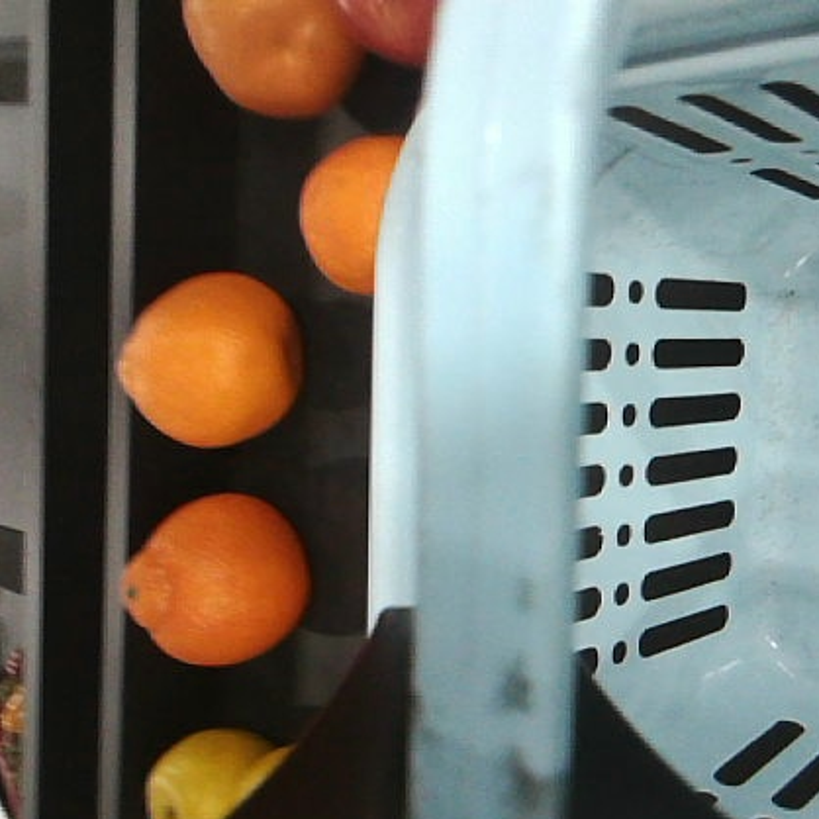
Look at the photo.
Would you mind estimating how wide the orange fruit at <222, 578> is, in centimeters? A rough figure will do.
9 cm
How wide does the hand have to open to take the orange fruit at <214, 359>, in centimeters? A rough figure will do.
9 cm
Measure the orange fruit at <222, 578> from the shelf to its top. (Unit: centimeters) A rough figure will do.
8 cm
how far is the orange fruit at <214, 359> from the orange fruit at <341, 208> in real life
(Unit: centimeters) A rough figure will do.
11 cm
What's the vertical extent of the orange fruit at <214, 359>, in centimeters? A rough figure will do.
9 cm
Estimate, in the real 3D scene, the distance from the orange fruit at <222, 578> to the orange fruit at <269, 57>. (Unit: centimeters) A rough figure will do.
26 cm
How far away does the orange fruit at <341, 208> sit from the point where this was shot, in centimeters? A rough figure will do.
43 cm
